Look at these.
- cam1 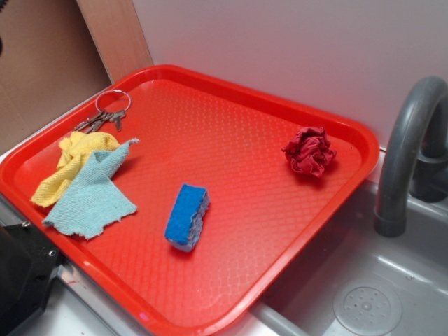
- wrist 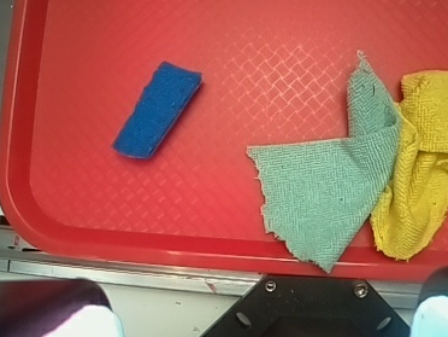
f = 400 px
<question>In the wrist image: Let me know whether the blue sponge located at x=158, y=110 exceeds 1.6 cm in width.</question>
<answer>yes</answer>
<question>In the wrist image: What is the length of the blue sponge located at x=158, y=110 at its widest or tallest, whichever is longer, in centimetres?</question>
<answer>6.9 cm</answer>
